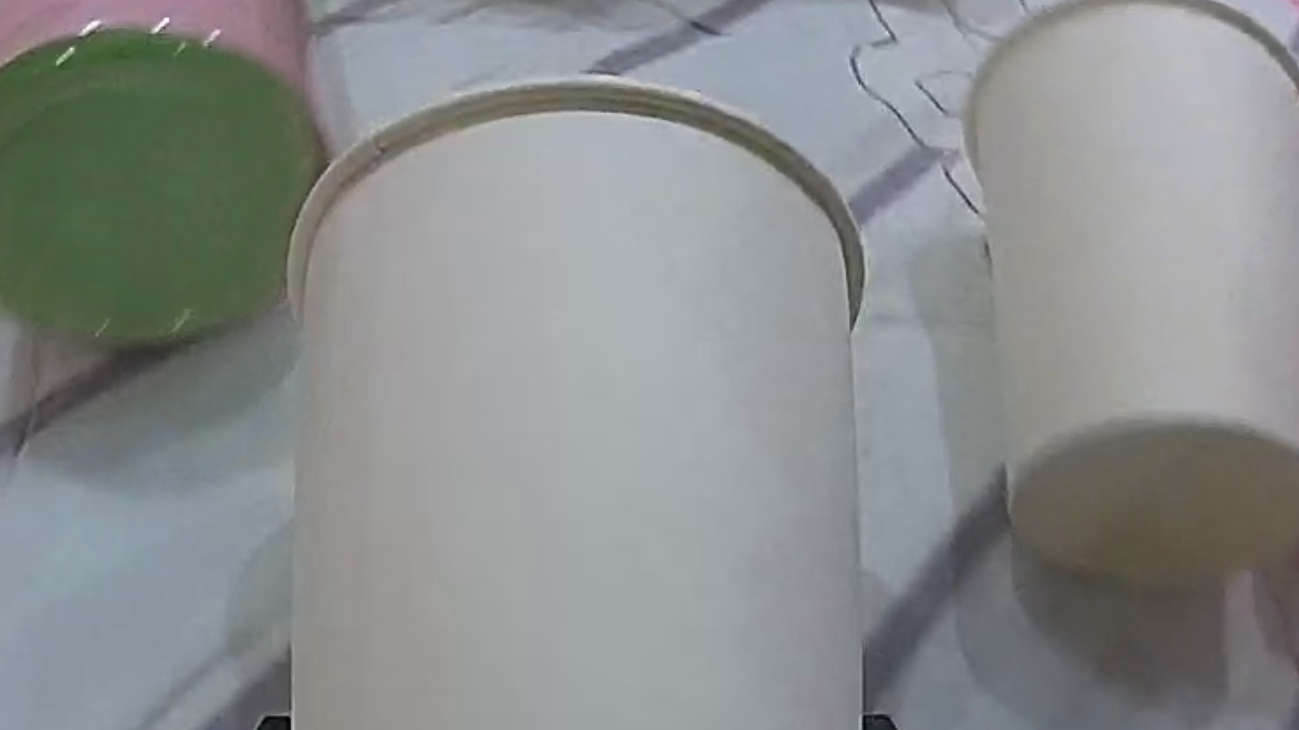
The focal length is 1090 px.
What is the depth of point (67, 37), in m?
0.13
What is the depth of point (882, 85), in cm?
24.5
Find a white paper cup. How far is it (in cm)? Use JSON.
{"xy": [577, 688], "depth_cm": 8.5}
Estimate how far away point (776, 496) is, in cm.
9.6
